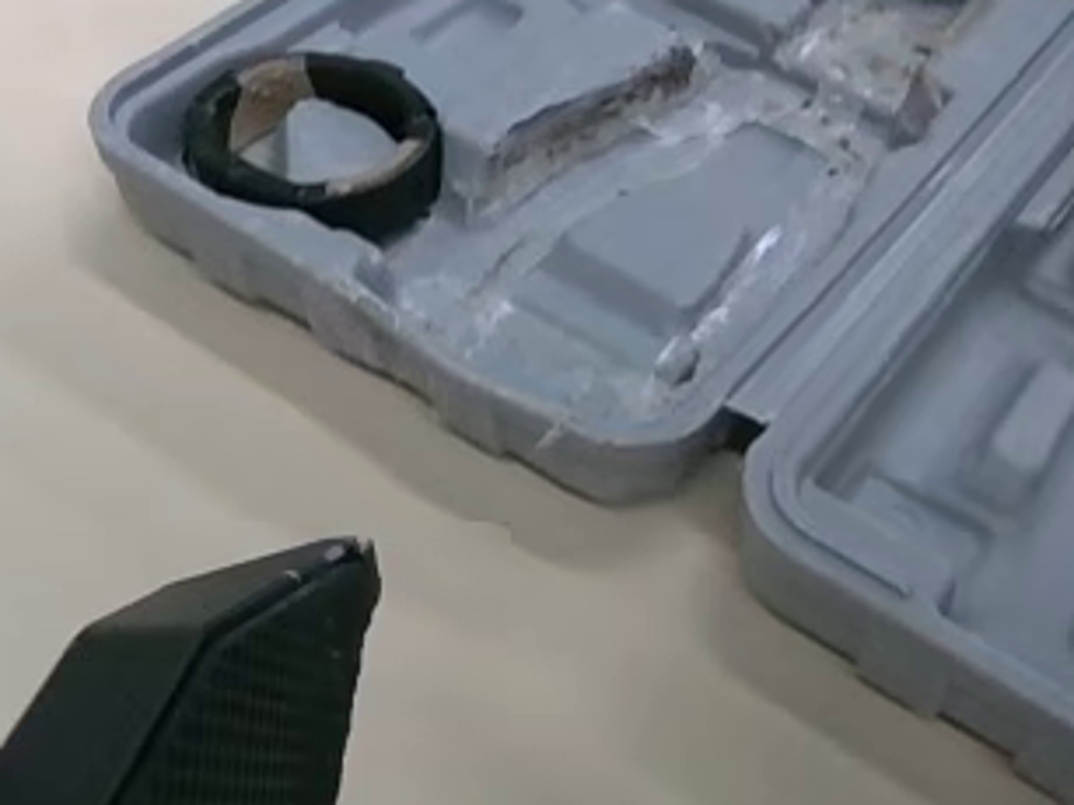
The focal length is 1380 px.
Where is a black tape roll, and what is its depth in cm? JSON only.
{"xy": [239, 106], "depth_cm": 23.9}
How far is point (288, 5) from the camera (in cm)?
25.4
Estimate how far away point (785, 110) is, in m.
0.260
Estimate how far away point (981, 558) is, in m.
0.204
